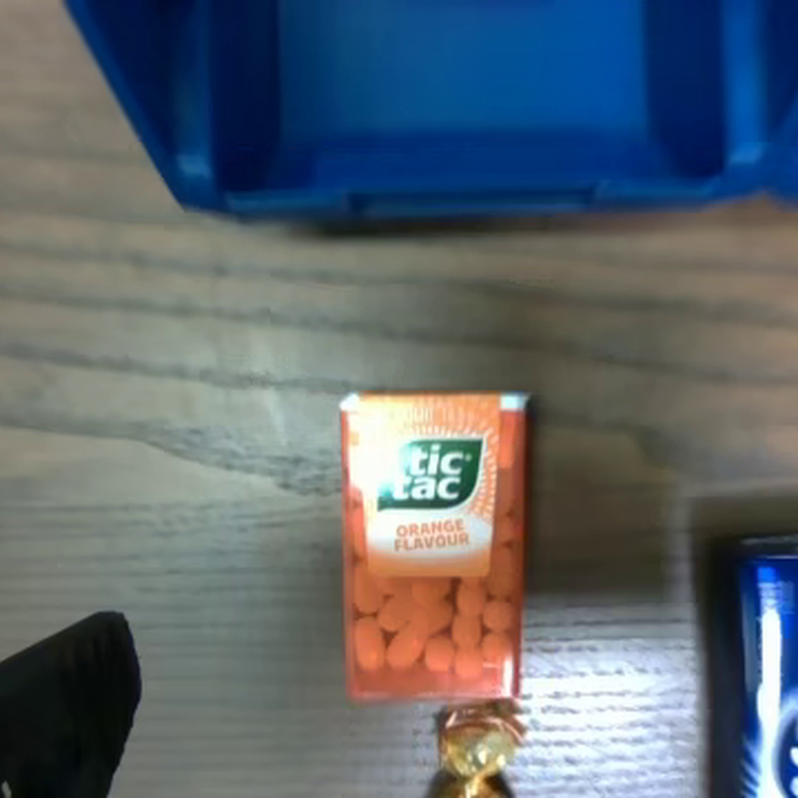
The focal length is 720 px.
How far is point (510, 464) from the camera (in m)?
0.147
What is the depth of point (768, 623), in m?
0.140
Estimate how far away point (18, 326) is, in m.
0.161
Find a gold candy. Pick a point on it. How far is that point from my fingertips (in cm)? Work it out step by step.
Where the fingertips would meet: at (469, 667), depth ≈ 9.6 cm
Gold candy: at (479, 750), depth ≈ 15.6 cm
Ahead = object depth - fingertip depth = 15.6 - 9.6 = 6.0 cm
Right of the fingertips ≈ 0.2 cm
Down from the fingertips ≈ 4.0 cm
Distance = sqrt(ahead^2 + right^2 + down^2) = sqrt(6.0^2 + 0.2^2 + 4.0^2) = 7.2 cm
